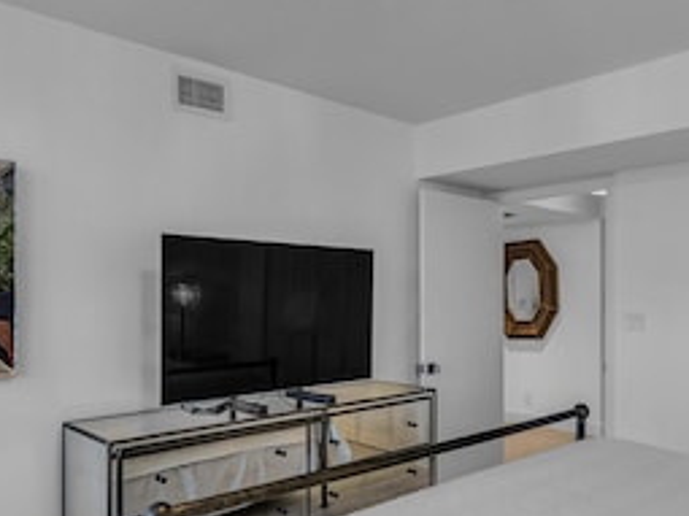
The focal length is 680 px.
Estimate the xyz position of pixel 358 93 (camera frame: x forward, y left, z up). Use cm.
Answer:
(359, -8, 84)

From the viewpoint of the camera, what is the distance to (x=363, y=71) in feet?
10.8

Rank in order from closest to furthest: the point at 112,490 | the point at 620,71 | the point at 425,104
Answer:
the point at 112,490 < the point at 620,71 < the point at 425,104

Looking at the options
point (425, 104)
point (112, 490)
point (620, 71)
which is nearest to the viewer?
point (112, 490)

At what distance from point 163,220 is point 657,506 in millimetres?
2208

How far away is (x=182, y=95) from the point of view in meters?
3.09

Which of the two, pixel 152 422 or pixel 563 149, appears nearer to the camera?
pixel 152 422

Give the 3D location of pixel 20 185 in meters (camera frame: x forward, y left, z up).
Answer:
(2.63, 1.20, 0.26)

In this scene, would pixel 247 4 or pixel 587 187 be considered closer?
pixel 247 4

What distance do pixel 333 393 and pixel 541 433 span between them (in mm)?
3252

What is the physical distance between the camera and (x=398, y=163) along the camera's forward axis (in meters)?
4.10

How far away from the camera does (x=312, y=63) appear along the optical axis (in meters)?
3.19

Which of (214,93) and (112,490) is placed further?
(214,93)

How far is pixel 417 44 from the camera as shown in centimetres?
295

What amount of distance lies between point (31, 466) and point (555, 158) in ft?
9.14

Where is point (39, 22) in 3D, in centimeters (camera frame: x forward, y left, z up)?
(271, 115, 88)

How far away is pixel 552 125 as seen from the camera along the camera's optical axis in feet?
11.2

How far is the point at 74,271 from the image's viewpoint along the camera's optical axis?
9.02 ft

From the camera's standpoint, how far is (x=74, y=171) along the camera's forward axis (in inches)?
109

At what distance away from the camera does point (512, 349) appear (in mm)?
6606

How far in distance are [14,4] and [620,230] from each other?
3155mm

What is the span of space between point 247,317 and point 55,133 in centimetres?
107

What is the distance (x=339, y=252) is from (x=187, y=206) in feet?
2.69
